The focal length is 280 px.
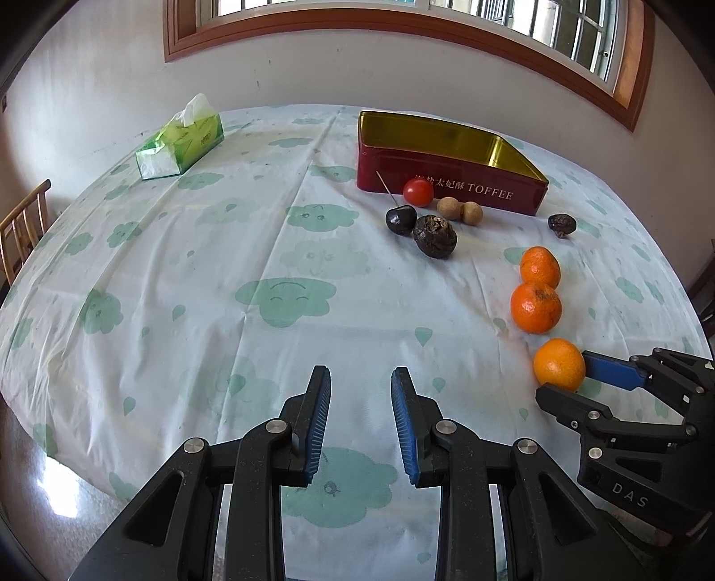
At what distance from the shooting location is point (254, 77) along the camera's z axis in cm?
54.4

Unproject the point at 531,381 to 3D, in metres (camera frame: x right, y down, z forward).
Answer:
(0.118, 0.054, 0.156)

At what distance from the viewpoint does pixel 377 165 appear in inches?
9.85

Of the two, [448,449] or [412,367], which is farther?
[412,367]

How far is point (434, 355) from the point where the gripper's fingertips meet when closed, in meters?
0.059

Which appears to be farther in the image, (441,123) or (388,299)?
(441,123)

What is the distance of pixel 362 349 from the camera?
166 millimetres

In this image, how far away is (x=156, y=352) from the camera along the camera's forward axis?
0.489 ft

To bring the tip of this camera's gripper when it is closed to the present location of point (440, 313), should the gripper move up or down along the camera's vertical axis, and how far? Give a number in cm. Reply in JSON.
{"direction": "up", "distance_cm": 2.7}

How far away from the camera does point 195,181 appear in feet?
0.945

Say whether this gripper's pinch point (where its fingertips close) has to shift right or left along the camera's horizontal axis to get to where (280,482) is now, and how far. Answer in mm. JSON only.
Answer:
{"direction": "left", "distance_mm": 22}

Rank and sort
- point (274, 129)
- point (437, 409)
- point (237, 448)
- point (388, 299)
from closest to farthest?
point (237, 448)
point (437, 409)
point (388, 299)
point (274, 129)

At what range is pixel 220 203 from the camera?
25.4 centimetres

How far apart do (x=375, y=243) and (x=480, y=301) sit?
0.096 m

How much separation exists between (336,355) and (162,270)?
17.2 centimetres

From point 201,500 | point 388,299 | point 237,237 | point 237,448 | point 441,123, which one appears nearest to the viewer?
point 201,500

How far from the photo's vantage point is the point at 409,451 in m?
0.074

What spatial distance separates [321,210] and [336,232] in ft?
0.123

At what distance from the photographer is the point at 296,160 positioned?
0.319m

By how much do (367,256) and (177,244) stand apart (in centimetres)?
17.9

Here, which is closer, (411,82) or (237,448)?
(237,448)

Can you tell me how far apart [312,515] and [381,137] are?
1.494ft

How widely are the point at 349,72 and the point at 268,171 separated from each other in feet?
1.694

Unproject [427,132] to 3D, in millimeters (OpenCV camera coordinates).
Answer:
(107, -266, 362)

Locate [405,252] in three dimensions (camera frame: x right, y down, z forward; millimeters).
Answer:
(38, -41, 220)

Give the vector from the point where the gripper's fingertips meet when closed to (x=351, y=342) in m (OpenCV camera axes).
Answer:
(-0.005, -0.010, 0.038)

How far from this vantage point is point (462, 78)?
514 millimetres
